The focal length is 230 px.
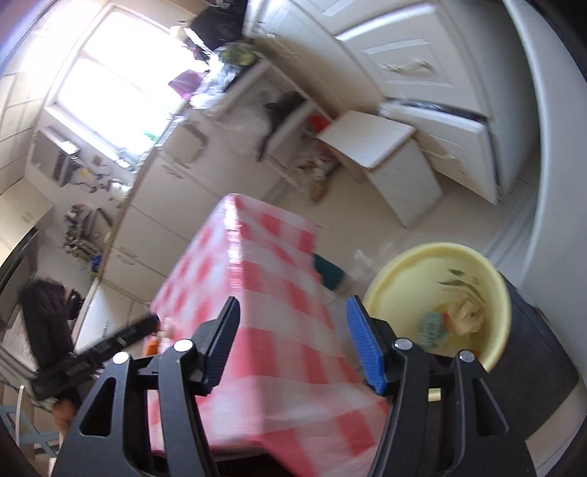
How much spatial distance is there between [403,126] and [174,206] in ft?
3.994

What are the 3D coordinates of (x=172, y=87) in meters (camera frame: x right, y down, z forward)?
(-0.793, -1.041, 1.049)

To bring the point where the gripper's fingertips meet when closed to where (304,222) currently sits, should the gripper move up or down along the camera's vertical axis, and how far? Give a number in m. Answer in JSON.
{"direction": "up", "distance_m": 0.097}

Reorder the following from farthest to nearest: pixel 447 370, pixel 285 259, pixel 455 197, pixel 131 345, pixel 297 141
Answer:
pixel 297 141
pixel 455 197
pixel 285 259
pixel 131 345
pixel 447 370

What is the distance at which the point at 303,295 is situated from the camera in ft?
1.211

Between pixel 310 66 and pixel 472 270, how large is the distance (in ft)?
2.652

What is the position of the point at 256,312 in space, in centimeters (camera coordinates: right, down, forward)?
(-4.2, 7.5, 24.4)

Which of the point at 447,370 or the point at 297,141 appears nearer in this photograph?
the point at 447,370

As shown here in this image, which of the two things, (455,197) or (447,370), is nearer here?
(447,370)

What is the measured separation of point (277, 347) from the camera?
0.729ft

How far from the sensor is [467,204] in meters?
0.493

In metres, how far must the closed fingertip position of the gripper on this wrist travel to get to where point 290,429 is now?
0.121

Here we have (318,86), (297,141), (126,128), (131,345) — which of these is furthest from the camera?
(126,128)

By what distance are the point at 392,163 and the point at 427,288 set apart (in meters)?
0.308

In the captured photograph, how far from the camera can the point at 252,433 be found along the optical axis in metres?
0.138

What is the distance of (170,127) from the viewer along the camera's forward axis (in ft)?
2.911

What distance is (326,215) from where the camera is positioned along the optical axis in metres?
0.940

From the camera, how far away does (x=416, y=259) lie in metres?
0.313

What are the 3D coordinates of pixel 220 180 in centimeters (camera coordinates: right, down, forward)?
(-40.7, -36.4, 117.6)

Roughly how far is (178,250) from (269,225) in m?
1.110

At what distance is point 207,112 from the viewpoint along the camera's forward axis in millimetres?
727

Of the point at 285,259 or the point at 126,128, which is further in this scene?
the point at 126,128

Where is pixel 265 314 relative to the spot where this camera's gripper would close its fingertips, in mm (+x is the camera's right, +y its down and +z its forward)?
(-33, 42, 120)

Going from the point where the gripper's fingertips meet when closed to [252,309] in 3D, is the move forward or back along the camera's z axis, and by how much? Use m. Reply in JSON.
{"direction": "forward", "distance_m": 0.115}

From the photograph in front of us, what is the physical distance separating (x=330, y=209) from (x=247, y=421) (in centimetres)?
86.7

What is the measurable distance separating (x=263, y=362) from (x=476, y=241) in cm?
56.6

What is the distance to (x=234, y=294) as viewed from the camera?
0.276m
